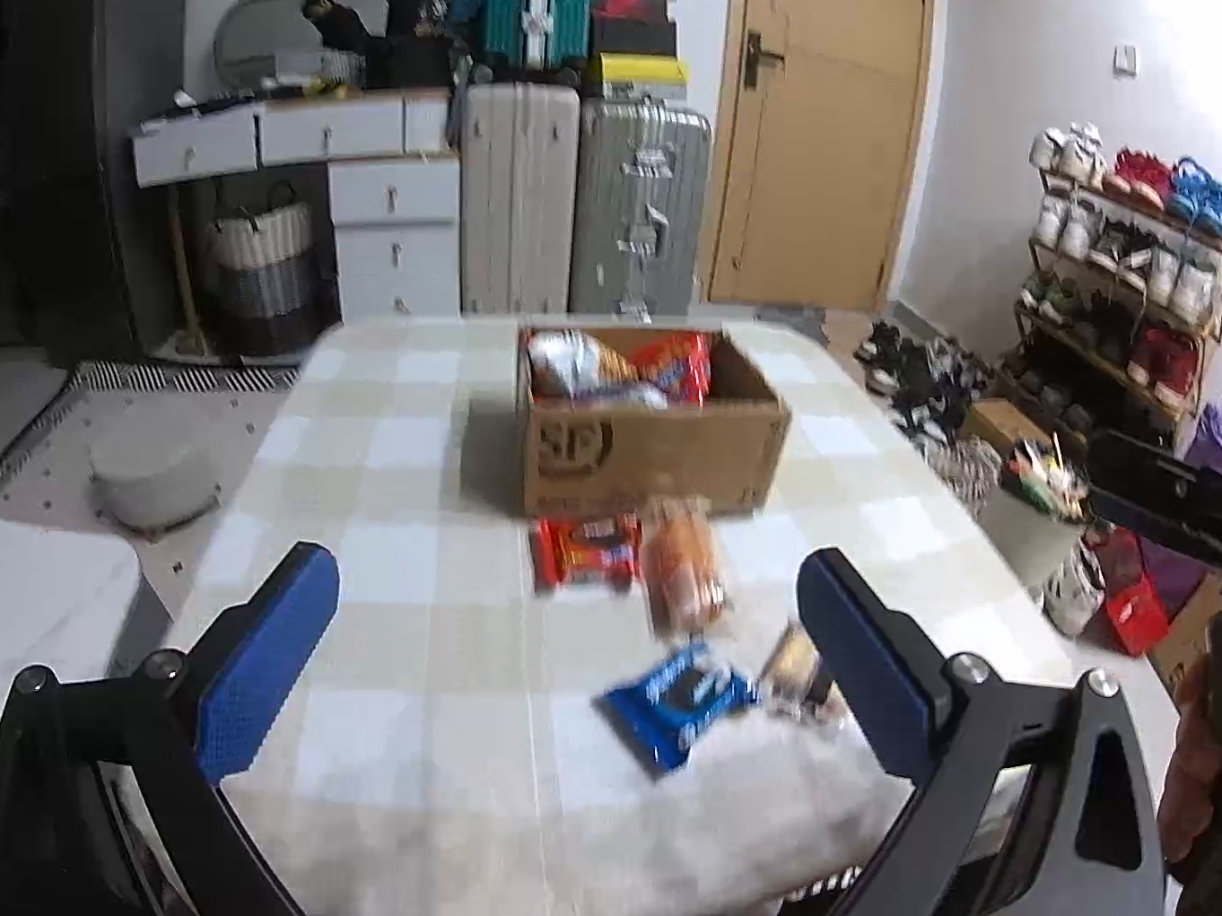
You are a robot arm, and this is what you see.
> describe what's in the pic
A gripper with blue pads is over a checked tablecloth holding several packaged snacks and an open cardboard box, with suitcases, a door and a shoe rack in the background.
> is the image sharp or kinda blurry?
It's somewhat blurry, with small details and package text smeared.
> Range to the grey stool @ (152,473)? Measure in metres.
0.948
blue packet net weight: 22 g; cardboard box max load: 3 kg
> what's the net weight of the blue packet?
22 g
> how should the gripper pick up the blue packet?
Close gently across its middle so the contents don't get crushed.
